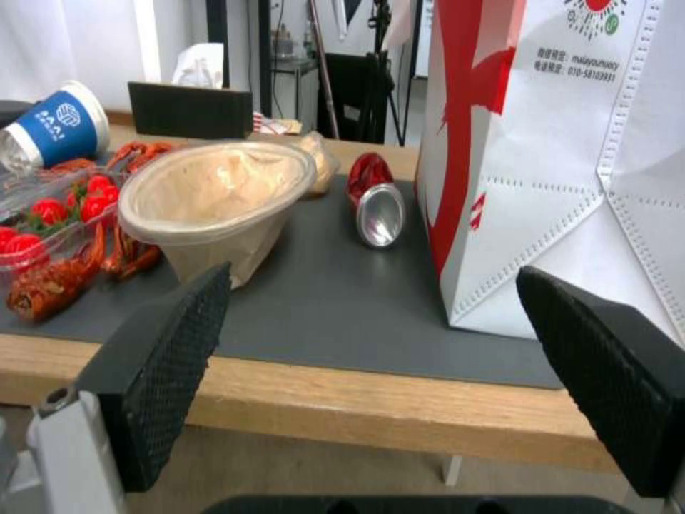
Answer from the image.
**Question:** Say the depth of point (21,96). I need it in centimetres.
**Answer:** 83.2 centimetres

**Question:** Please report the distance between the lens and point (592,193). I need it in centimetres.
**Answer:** 25.4 centimetres

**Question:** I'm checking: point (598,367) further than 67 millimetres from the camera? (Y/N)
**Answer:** Y

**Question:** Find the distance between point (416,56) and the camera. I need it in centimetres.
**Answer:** 244.4 centimetres

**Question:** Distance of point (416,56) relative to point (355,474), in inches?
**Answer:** 85.1 inches

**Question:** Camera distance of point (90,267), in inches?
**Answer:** 11.7 inches

